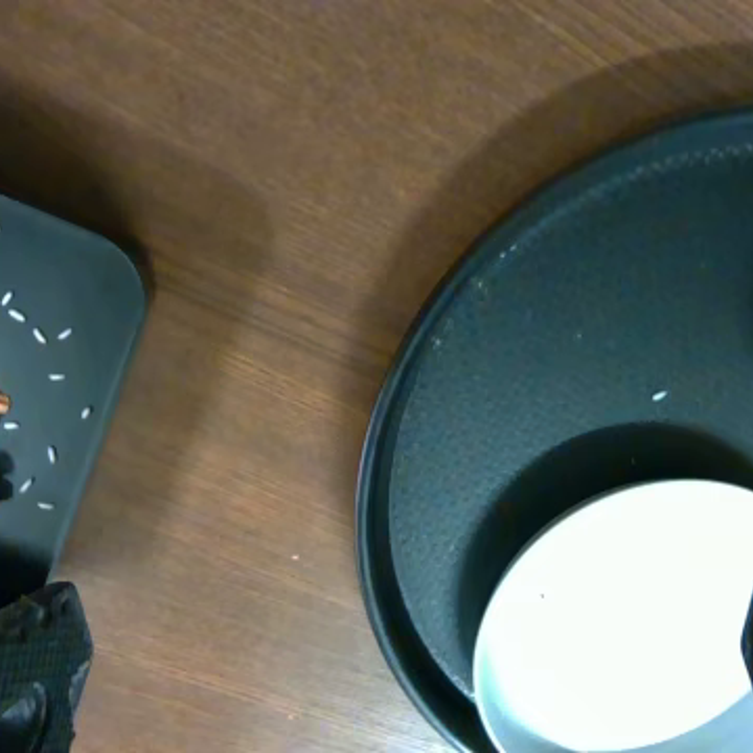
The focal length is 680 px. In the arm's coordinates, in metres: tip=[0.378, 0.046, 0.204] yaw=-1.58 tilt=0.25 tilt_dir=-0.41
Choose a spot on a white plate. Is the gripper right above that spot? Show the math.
White plate: pixel (613, 624)
Spot straight below the gripper: (374, 343)
Error right in the picture: about 0.121 m
Error up in the picture: about -0.146 m
Picture right, in the arm's axes = (cos(yaw), sin(yaw)) = (cos(-1.58), sin(-1.58)) = (-0.009, -1.000)
Picture up, in the arm's axes = (-sin(yaw), cos(yaw)) = (1.000, -0.009)
Move = error right * picture right + error up * picture up = 0.121 * (-0.009, -1.000) + (-0.146) * (1.000, -0.009) = (-0.147, -0.120) m
Target = tip + move = (0.378, 0.046) + (-0.147, -0.120) = (0.231, -0.074) m
Distance to move = sqrt((-0.147)^2 + (-0.120)^2) = 0.190 m
Lined up (within 0.02 m)? 0.190 >= 0.02, so no
